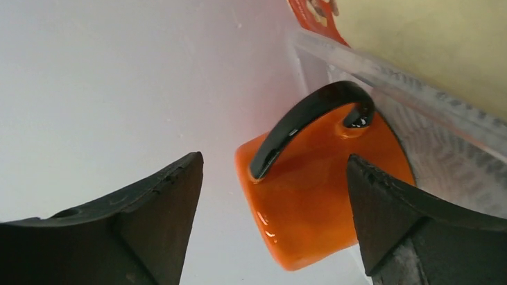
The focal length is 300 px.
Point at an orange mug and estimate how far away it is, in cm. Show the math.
Pixel: (291, 161)
Edge pixels: (254, 219), (392, 131)
Apparent size = sqrt((392 - 254)^2 + (219 - 131)^2) = 164 px
Physical size ≈ 8.1 cm
Depth = focal length * physical size / apparent size = 300 * 8.1 / 164 = 14.8 cm
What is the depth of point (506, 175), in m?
0.10
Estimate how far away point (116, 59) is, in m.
0.19
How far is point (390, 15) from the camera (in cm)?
7.6
